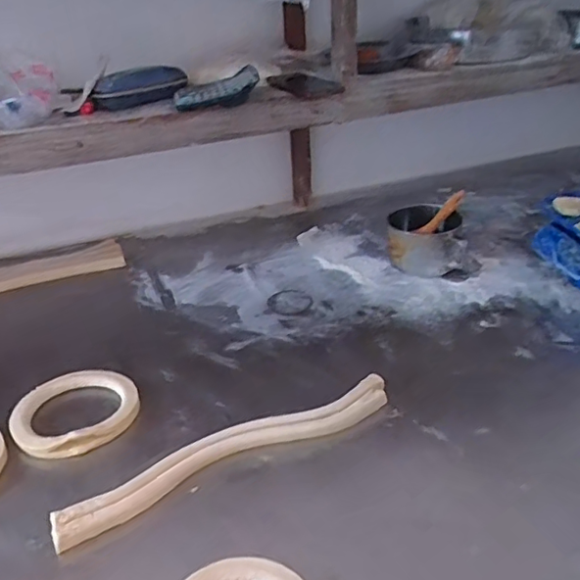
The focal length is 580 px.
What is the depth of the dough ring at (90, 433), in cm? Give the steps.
Edges: (14, 442), (135, 385)
True size ≈ 19.1 cm
Apparent size = sqrt((135 - 14)^2 + (442 - 385)^2) = 134 px
Distance = focal length * true size / apparent size = 580 * 19.1 / 134 = 82.7 cm
